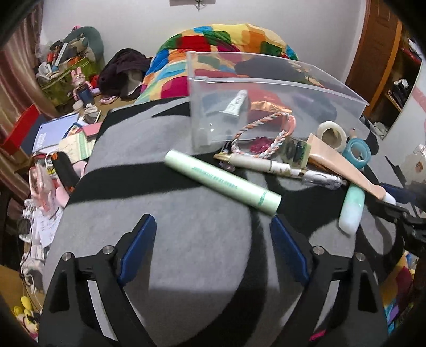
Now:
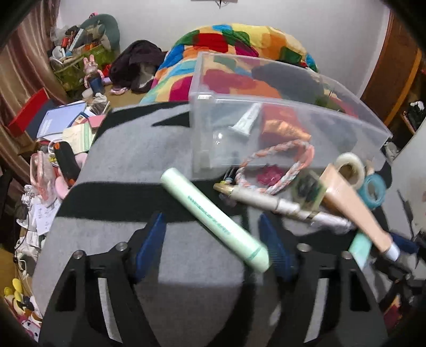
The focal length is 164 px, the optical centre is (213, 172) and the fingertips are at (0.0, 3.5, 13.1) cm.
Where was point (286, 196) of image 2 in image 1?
[277, 160]
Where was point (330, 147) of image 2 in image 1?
[312, 122]
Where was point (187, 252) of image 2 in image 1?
[196, 212]
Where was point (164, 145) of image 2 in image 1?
[165, 131]
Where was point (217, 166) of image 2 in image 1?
[214, 143]
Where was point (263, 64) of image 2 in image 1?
[245, 60]
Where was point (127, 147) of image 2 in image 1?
[131, 136]
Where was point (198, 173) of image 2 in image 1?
[198, 150]
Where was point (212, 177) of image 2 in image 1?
[211, 151]
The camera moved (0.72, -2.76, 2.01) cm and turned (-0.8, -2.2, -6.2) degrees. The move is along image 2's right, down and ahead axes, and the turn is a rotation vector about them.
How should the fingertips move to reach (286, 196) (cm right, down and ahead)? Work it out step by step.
Same point in image 1: (277, 160)
Lens distortion: small
Corrected for the turn = (277, 160) rotated by (0.8, 2.2, 6.2) degrees = (285, 165)
Disparity in y = 165 - 196 = -31 px
Pixels from centre = 165 - 172 = -7 px
Depth = (focal length · move down - pixels from centre · move ahead) / disparity = (164 · (-2.76) - (-7) · 2.01) / (-31) = (-452.64 - (-14.07)) / (-31) = -438.57 / (-31) = 14.1 cm
Right of the camera ≈ 6.9 cm
Down from the camera ≈ 2.3 cm
Offset = (right, down, depth) - fingertips = (6.9, 2.3, 14.1) - (0.0, 3.5, 13.1) = (6.9, -1.2, 1.0) cm
If I closed now, would that point be between the fingertips? no
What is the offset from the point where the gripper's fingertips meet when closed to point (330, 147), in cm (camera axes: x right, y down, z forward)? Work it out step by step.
Same point in image 1: (312, 122)
Lens distortion: too large to triangulate
Estimated depth ≈ 13.7 cm
Right of the camera ≈ 12.1 cm
Down from the camera ≈ -2.6 cm
Offset = (right, down, depth) - fingertips = (12.1, -2.6, 13.7) - (0.0, 3.5, 13.1) = (12.1, -6.1, 0.6) cm
If I closed now, would that point be between the fingertips? no
